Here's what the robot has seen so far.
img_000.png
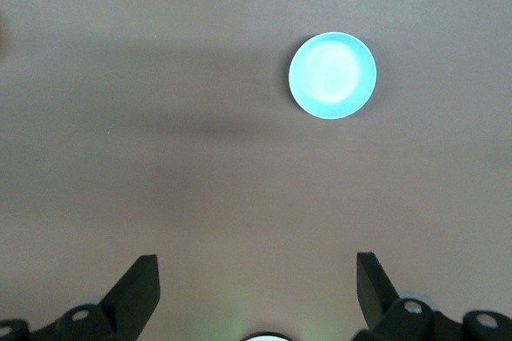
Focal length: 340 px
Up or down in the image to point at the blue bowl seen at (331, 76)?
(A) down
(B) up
(B) up
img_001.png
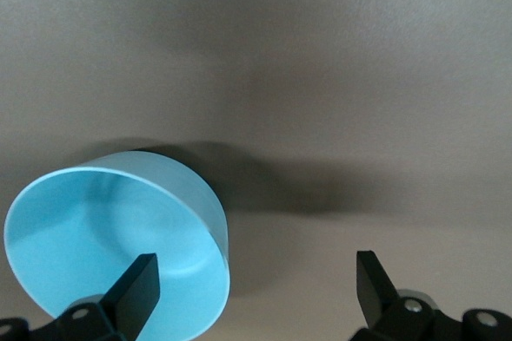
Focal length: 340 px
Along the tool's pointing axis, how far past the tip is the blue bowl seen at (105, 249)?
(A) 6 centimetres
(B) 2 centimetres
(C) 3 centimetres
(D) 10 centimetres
(A) 6 centimetres
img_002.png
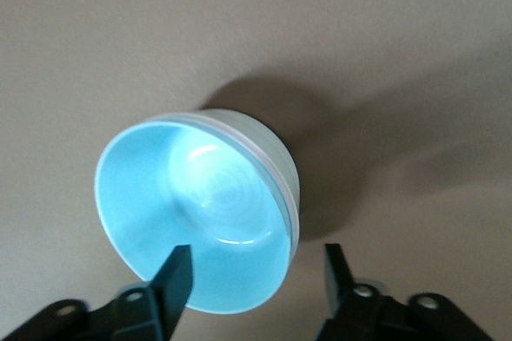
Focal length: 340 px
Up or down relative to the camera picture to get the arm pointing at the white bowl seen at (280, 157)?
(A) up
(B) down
(A) up
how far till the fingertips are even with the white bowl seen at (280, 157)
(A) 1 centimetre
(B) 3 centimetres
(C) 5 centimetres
(B) 3 centimetres
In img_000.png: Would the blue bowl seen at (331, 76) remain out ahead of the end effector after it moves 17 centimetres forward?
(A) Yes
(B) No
(A) Yes
